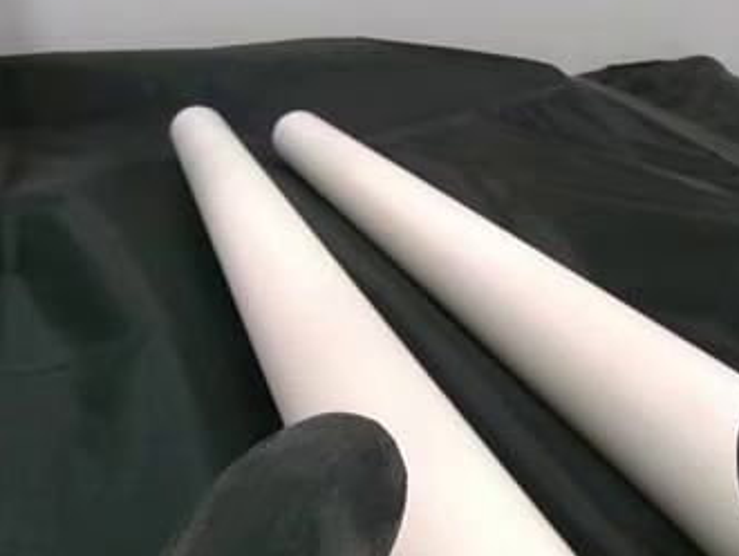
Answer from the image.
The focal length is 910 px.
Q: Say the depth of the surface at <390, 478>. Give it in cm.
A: 9.7
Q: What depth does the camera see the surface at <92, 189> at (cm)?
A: 38.5
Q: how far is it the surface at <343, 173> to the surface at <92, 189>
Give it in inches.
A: 4.4
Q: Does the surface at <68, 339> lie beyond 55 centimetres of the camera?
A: No
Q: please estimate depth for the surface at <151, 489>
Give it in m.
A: 0.205
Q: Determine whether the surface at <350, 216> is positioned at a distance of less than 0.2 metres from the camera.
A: No
